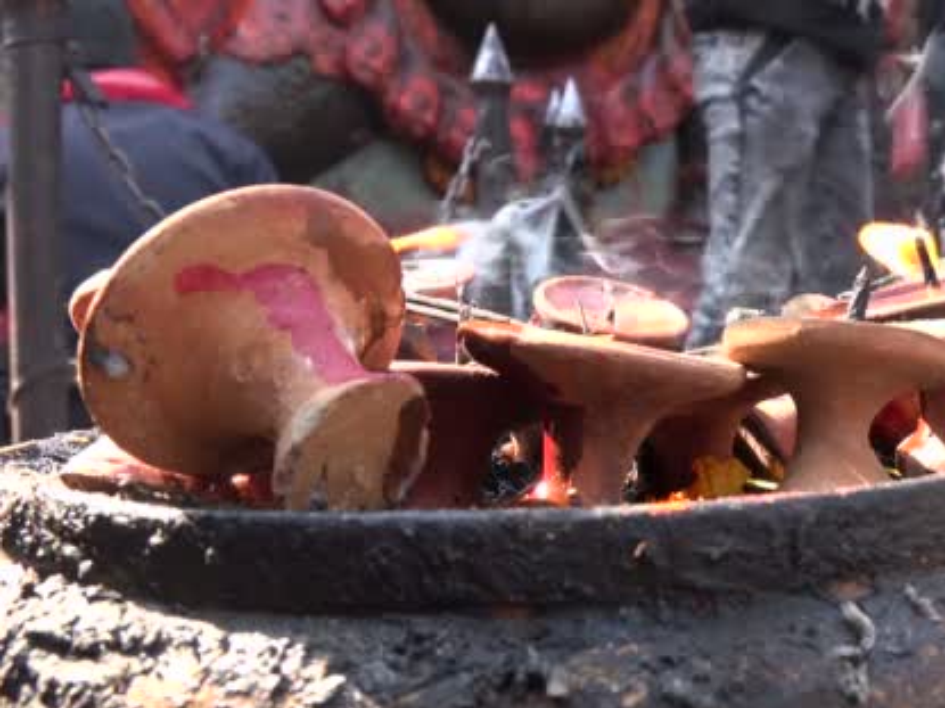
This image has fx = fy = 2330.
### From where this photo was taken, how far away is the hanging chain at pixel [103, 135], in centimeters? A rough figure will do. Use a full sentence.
The hanging chain at pixel [103, 135] lies at roughly 193 cm from the camera.

